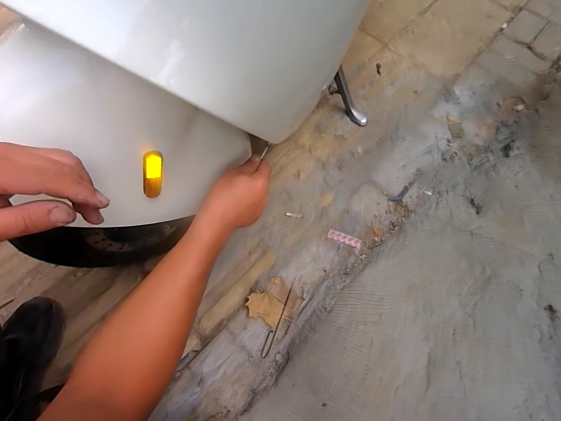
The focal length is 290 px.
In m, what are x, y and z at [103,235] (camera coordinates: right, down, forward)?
(-0.303, 0.043, 0.491)

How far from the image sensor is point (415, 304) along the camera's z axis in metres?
0.572

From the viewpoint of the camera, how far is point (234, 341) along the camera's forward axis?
583mm

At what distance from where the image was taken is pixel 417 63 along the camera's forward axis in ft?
3.028

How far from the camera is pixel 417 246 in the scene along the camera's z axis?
63.9 cm

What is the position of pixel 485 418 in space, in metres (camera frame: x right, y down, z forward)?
(0.328, 0.332, 0.459)

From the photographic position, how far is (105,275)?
631 millimetres

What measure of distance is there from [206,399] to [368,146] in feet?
2.266

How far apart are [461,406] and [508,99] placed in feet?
2.763

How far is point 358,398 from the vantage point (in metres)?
0.490

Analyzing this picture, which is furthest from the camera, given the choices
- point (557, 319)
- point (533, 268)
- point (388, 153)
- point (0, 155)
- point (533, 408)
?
point (388, 153)

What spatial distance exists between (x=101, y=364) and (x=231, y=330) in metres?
0.344

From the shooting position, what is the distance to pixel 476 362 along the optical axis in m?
0.504

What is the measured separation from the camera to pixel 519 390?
0.473m

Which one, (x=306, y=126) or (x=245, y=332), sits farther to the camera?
(x=306, y=126)

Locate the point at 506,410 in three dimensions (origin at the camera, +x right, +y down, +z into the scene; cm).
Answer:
(36.3, 32.1, 46.1)

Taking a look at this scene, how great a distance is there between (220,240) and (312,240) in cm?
35.6

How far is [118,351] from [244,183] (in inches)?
8.98

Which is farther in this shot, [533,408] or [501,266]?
[501,266]

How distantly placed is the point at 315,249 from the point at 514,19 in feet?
3.685

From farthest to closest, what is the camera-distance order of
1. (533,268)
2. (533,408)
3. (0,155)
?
(533,268) → (533,408) → (0,155)

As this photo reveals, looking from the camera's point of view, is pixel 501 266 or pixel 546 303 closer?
pixel 546 303

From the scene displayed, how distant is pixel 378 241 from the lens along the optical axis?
676mm
